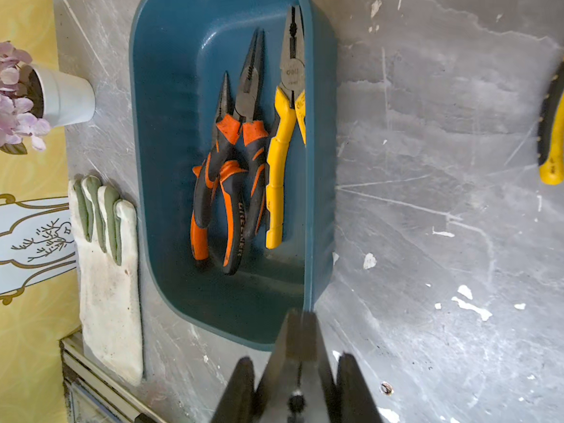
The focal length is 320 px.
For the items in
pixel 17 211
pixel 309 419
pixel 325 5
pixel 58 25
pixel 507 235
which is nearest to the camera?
pixel 309 419

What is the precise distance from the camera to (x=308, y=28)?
0.553 ft

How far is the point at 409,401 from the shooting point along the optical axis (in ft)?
0.836

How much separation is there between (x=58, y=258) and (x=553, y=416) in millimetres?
629

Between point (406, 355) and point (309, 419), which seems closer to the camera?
point (309, 419)

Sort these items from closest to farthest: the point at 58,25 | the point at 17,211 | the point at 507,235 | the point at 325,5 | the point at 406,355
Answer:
1. the point at 507,235
2. the point at 325,5
3. the point at 406,355
4. the point at 58,25
5. the point at 17,211

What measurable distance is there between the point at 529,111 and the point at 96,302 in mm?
516

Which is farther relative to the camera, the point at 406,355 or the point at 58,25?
the point at 58,25

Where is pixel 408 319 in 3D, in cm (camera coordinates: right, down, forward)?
(9.4, 7.3, 24.2)

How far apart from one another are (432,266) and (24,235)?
554 millimetres

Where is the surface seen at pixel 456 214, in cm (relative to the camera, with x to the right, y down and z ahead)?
(11.4, 0.1, 21.0)

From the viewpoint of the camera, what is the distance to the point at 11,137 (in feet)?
1.150

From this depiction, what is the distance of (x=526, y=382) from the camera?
8.22 inches

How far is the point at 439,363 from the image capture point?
0.775 feet

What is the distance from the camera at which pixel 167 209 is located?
29.4 centimetres

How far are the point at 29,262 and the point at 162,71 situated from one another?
0.414 metres

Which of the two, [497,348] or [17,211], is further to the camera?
[17,211]

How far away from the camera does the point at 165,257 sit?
11.62 inches

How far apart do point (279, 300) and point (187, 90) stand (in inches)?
7.51

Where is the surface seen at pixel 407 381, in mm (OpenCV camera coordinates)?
(96, 119, 252)

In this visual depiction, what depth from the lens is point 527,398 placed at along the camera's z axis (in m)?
0.211

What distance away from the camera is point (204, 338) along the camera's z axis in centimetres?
37.2
